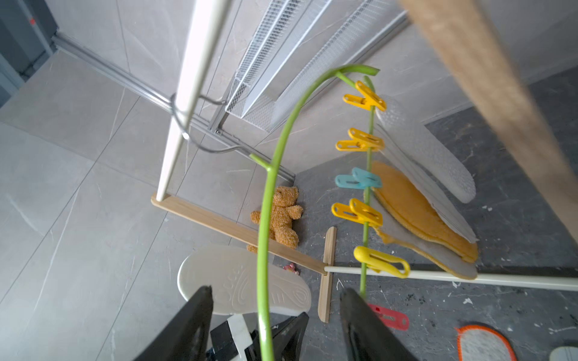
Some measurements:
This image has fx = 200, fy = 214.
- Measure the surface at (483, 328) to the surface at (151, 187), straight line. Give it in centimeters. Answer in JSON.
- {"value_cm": 86.4}
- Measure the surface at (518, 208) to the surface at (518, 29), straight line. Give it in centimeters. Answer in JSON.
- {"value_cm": 26.0}
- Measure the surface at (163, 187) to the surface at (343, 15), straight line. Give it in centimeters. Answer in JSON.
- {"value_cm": 42.0}
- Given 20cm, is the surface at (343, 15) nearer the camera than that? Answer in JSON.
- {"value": false}
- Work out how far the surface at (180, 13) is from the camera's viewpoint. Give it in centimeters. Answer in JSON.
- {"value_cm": 45.7}
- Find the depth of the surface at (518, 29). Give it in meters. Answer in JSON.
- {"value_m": 0.316}
